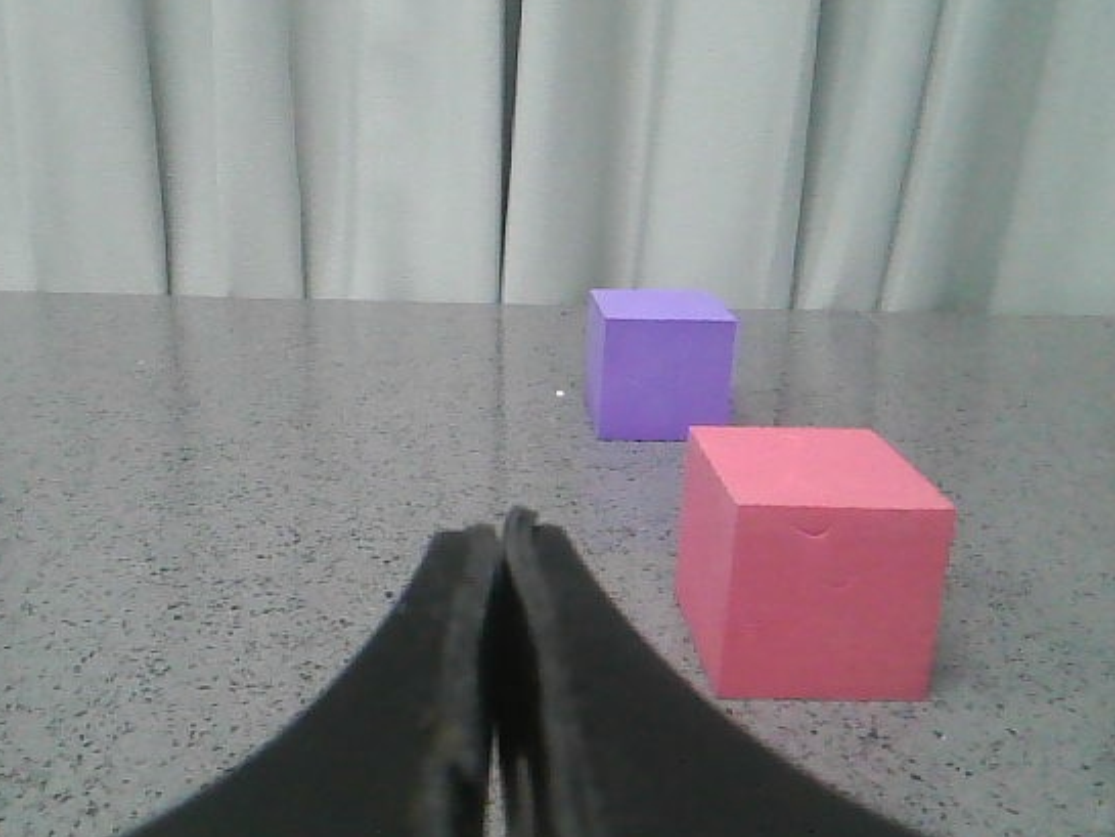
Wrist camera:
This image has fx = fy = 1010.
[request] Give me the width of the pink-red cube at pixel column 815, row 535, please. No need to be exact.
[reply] About 80mm
